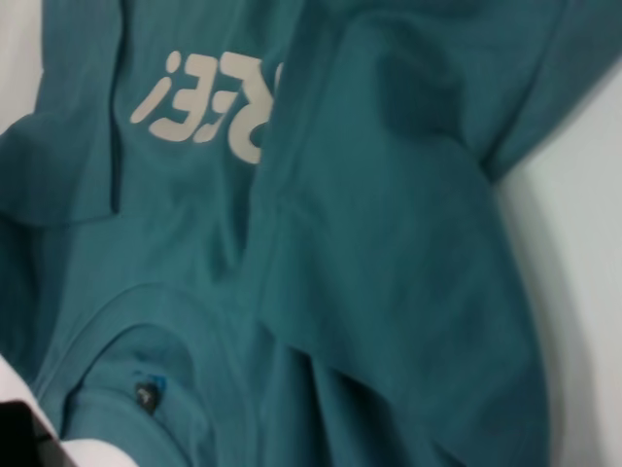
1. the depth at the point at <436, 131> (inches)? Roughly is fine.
9 inches
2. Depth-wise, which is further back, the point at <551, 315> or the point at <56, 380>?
The point at <56, 380>
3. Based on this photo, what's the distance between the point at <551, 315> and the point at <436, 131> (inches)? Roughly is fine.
3 inches
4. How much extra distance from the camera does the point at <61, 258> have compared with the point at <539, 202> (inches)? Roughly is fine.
8 inches
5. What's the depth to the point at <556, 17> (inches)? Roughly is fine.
8 inches
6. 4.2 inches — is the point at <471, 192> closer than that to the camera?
No
